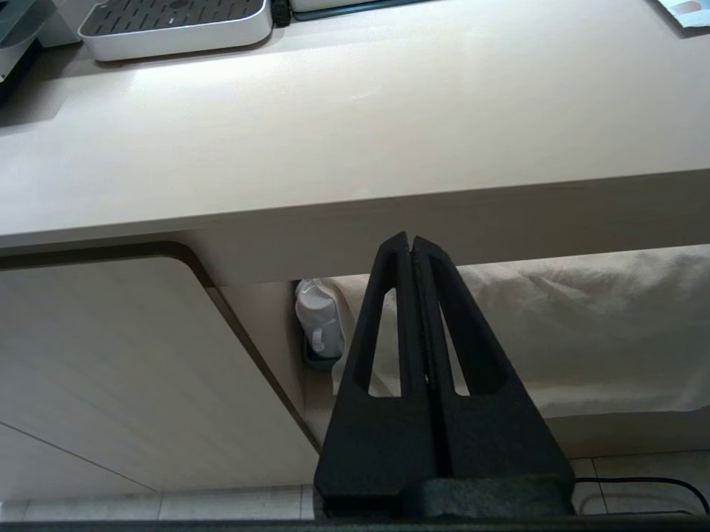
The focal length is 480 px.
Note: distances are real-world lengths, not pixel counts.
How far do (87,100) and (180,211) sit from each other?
0.204 meters

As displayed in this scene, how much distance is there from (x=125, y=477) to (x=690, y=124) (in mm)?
1099

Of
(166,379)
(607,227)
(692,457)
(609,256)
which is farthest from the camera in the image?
(692,457)

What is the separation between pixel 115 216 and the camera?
0.363 m

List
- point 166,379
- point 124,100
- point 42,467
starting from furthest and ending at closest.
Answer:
point 42,467, point 166,379, point 124,100

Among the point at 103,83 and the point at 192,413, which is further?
the point at 192,413

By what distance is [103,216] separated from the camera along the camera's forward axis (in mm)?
365

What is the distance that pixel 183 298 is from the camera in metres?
0.429

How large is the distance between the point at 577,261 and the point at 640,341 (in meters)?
0.173

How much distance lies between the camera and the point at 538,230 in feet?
1.243

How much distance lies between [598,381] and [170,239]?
66.0 cm

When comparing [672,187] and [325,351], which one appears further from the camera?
[325,351]

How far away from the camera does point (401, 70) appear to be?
0.434 meters

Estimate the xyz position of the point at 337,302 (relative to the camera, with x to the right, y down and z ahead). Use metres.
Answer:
(-0.025, 0.052, 0.684)

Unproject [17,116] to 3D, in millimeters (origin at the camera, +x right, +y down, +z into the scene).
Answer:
(-321, -143, 463)

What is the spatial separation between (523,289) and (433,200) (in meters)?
0.381

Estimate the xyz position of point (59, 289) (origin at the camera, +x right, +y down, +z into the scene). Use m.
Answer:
(-0.256, 0.020, 0.419)

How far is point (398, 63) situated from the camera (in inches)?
17.41

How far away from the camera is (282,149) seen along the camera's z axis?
0.388 metres

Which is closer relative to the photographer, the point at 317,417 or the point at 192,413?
the point at 192,413

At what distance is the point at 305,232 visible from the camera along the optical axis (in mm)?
372

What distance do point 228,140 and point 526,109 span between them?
9.65 inches

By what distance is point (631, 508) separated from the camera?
3.183ft
